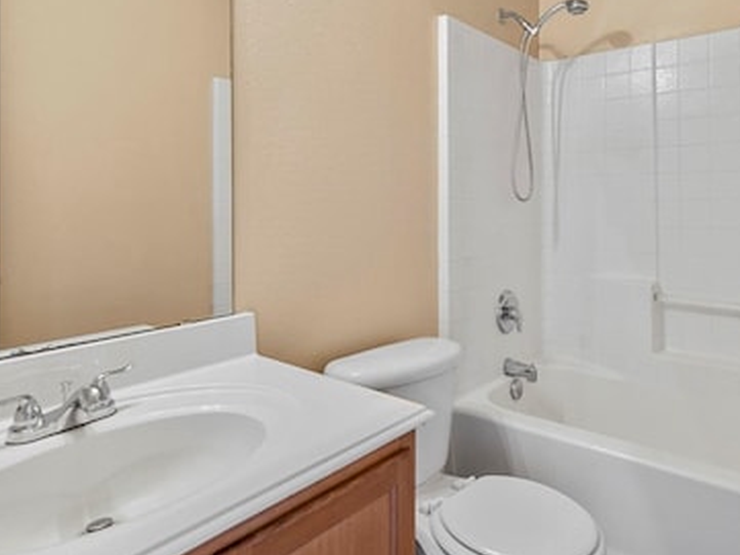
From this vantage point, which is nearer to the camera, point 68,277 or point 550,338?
point 68,277

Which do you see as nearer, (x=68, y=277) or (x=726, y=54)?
(x=68, y=277)

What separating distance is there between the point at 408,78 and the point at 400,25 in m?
0.17

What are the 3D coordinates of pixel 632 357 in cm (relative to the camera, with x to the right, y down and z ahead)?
(110, 32, 213)

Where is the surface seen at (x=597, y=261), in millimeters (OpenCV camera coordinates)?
(1010, -78, 2226)

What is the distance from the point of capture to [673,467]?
1.40 metres

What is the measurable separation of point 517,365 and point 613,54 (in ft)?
4.49

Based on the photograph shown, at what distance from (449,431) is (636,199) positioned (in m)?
1.24

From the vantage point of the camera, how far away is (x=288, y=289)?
1.42 meters

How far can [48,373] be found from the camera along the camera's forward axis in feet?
3.34

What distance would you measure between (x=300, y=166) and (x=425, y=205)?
0.53m

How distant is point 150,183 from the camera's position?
115cm

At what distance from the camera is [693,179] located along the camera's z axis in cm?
192

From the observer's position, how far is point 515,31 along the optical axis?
6.97 feet

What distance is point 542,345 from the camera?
2405 mm

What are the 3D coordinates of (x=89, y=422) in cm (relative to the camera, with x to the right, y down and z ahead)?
(-44, 22, 96)

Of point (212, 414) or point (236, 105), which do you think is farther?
point (236, 105)

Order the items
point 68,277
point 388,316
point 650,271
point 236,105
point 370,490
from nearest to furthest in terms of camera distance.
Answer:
point 370,490 → point 68,277 → point 236,105 → point 388,316 → point 650,271

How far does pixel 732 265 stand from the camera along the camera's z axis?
6.13ft

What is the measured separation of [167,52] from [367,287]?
815mm

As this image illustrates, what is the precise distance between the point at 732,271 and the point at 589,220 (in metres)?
0.60

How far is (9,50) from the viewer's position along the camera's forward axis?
942 mm

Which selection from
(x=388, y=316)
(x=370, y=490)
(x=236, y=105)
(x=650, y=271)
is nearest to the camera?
(x=370, y=490)
